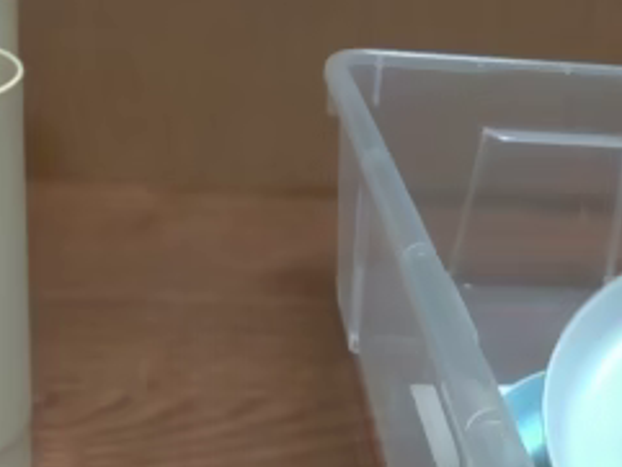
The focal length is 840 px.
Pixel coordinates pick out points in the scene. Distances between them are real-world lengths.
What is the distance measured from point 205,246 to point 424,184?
0.487 feet

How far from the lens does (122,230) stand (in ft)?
1.792

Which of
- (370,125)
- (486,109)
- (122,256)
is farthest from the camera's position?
(122,256)

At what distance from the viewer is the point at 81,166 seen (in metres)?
0.607

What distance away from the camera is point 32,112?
0.587 metres

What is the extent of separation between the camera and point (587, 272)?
51.3cm

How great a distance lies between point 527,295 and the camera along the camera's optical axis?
1.644 feet

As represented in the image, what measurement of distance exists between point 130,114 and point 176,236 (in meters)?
0.104

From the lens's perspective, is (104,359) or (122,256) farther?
(122,256)

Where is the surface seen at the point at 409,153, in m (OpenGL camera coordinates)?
(0.054, 0.044, -0.467)

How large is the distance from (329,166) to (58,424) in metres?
0.309

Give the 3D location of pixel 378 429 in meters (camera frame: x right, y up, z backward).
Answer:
(0.031, -0.091, -0.383)

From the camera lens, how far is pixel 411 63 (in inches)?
17.67

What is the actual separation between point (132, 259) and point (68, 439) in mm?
168

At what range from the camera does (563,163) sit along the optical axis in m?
0.481

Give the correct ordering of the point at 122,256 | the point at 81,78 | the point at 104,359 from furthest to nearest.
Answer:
the point at 81,78, the point at 122,256, the point at 104,359

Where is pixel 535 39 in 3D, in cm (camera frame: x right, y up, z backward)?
(15.4, 13.2, -58.3)

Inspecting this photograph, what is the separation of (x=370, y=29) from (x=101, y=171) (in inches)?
8.45

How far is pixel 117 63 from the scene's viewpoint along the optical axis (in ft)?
1.887

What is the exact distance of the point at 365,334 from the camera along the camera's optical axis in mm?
406

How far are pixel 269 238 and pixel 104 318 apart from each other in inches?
5.41

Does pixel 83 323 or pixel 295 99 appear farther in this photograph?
pixel 295 99

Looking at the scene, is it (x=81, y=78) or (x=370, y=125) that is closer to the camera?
(x=370, y=125)
